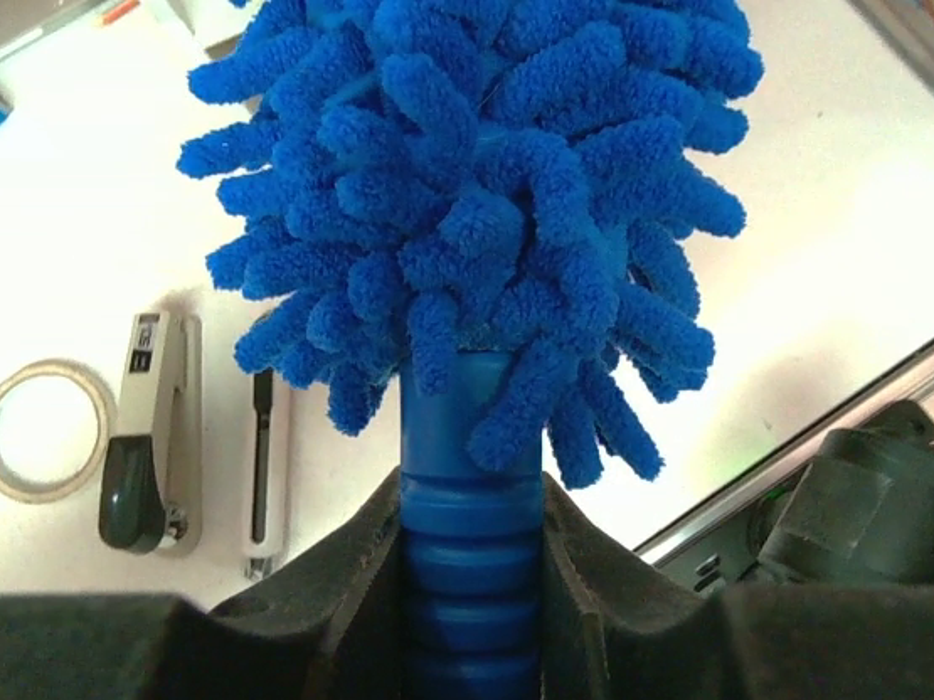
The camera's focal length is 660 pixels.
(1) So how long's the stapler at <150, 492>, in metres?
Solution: 0.144 m or so.
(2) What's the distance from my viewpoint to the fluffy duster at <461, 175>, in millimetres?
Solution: Around 97 mm.
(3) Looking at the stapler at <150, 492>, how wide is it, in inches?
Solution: Approximately 2.1 in.
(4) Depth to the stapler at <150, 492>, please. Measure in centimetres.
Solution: 37.3 cm or so.
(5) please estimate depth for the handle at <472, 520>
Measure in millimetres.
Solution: About 106 mm from the camera.
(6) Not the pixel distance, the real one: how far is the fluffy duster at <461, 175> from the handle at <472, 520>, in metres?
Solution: Estimated: 0.053 m.
